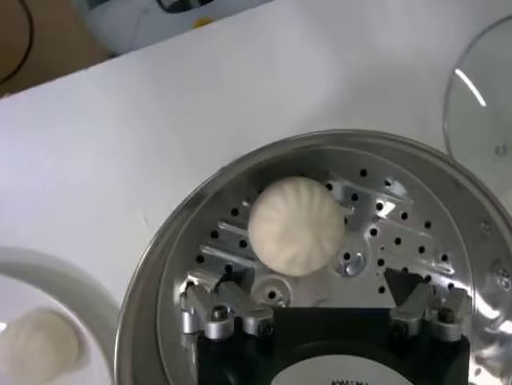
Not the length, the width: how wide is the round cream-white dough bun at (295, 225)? 2.9 in wide.
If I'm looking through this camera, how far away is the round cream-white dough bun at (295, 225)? About 9.7 in from the camera.
